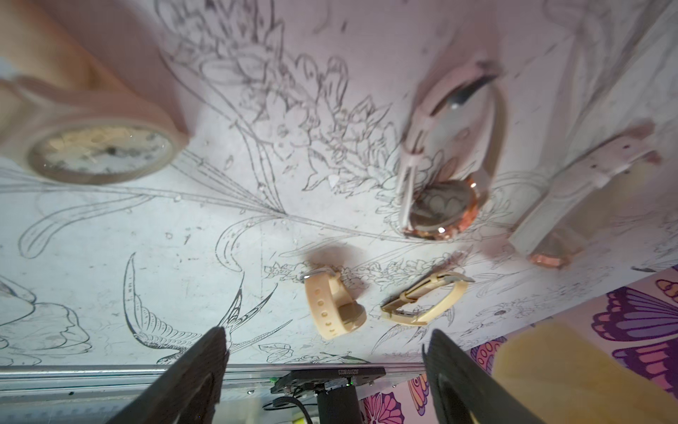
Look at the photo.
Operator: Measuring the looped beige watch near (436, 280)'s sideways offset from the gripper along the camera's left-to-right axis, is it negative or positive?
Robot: Positive.
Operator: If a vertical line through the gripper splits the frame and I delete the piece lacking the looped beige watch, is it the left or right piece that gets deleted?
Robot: Left.
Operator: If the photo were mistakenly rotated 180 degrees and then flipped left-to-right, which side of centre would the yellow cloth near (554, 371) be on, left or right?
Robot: Right.
